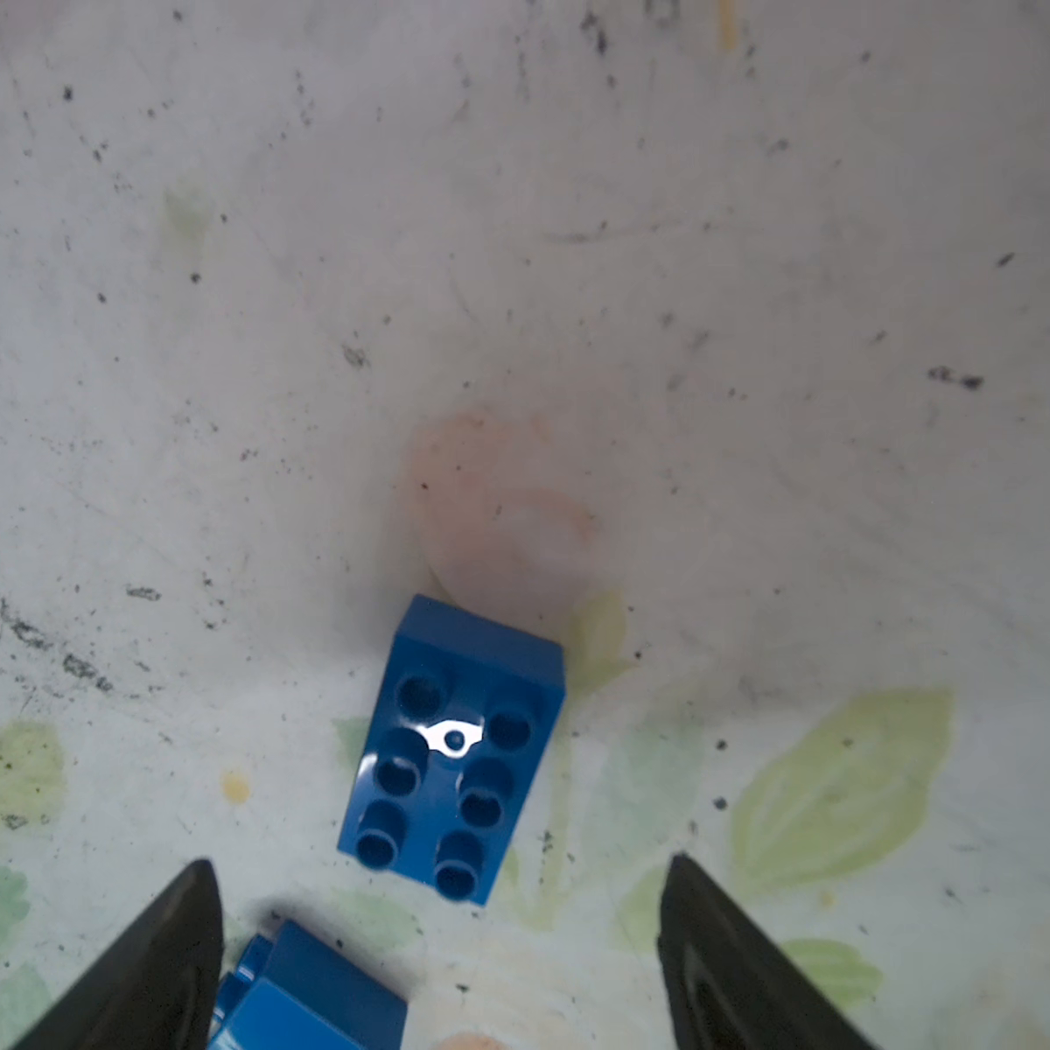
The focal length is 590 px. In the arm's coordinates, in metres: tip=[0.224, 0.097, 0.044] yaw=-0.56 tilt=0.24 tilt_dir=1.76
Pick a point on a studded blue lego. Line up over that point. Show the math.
Studded blue lego: at (452, 751)
Where the gripper would land: (457, 816)
Error right in the image ≈ -0.002 m
Error up in the image ≈ 0.012 m
Image right, in the arm's axes = (cos(yaw), sin(yaw)) = (cos(-0.56), sin(-0.56)) = (0.847, -0.531)
Image up, in the arm's axes = (-sin(yaw), cos(yaw)) = (0.531, 0.847)
Move = error right × image right + error up × image up = -0.002 × (0.847, -0.531) + 0.012 × (0.531, 0.847) = (0.005, 0.011) m
New position = tip + move = (0.224, 0.097) + (0.005, 0.011) = (0.229, 0.108) m
Length of the move = √(0.005² + 0.011²) = 0.012 m
Lined up to begin with (within 0.02 m)? 0.012 < 0.02, so yes
